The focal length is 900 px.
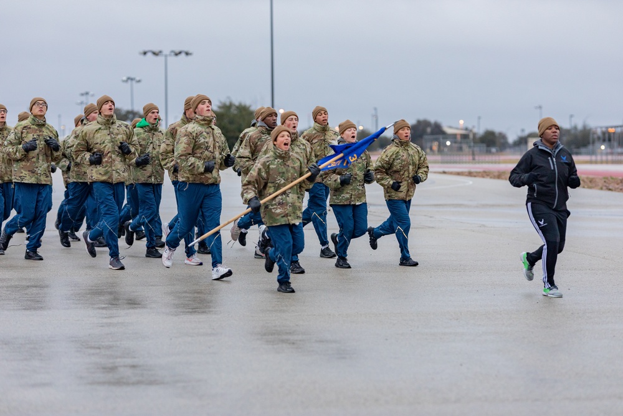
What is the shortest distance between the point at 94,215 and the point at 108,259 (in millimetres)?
736

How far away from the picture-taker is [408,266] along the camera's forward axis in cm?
1057

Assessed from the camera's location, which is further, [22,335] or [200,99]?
[200,99]

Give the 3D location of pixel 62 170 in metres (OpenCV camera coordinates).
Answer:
(-3.61, -0.54, 13.09)

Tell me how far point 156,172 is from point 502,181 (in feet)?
69.5

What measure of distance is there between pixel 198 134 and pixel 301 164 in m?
1.35

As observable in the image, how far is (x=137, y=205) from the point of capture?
12.6 m

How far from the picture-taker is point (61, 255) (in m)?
11.6

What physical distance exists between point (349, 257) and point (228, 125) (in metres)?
49.3

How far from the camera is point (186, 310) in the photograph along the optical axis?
306 inches

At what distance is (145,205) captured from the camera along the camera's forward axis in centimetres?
1209

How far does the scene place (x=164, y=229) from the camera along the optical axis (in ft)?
36.4

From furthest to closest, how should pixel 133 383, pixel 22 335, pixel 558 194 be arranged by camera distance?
1. pixel 558 194
2. pixel 22 335
3. pixel 133 383

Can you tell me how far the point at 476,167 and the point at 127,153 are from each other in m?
42.0

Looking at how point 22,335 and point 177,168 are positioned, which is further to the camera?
point 177,168

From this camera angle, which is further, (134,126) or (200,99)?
(134,126)

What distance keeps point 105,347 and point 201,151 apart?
3.75 meters

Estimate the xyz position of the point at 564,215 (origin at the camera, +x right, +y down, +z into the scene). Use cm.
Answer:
(243, 7, 865)

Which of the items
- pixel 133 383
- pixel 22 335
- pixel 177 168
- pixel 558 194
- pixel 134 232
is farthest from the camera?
pixel 134 232

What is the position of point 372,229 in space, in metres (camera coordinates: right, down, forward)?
(0.76, 0.27, 11.14)

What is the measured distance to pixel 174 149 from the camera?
10102 mm

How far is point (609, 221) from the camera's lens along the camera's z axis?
16.3m

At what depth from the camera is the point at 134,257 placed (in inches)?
452
